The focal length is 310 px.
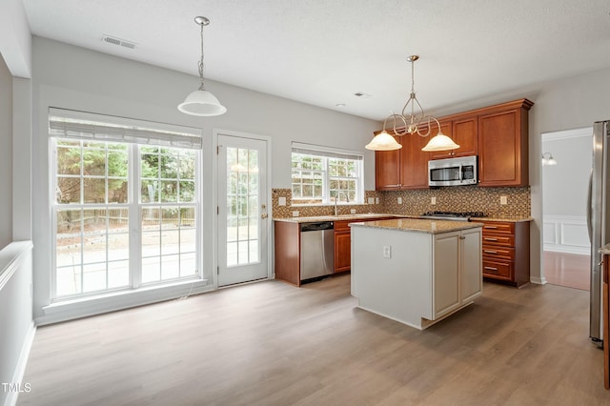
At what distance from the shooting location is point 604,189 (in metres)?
2.46

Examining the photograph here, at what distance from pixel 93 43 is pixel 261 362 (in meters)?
3.41

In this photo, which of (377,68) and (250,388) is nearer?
(250,388)

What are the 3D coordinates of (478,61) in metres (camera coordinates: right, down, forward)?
(2.00, -1.62, 3.60)

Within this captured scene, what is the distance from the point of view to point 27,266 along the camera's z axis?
8.75 ft

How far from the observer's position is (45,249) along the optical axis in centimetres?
305

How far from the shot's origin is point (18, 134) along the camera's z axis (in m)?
2.80

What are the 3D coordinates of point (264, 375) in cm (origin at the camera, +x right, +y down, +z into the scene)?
(-28, 118, 214)

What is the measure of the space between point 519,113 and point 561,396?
3715mm

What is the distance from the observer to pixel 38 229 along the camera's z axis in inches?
119

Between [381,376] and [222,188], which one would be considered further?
[222,188]

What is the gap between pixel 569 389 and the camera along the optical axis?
1.96m

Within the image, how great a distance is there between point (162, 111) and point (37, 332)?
8.32 ft

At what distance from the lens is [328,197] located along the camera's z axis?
5.63 meters

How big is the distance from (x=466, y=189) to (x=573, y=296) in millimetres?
2099

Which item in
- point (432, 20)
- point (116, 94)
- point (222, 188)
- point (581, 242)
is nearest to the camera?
point (432, 20)

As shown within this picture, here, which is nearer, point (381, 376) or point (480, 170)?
point (381, 376)

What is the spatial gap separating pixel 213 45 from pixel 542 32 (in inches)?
125

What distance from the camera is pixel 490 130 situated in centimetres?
462

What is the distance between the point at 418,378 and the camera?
208 centimetres

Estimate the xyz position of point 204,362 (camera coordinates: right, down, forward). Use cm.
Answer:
(-74, 117, 231)

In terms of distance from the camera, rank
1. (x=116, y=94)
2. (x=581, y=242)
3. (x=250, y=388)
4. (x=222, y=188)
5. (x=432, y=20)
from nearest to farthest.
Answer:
(x=250, y=388), (x=432, y=20), (x=116, y=94), (x=222, y=188), (x=581, y=242)

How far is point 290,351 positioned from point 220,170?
2.59m
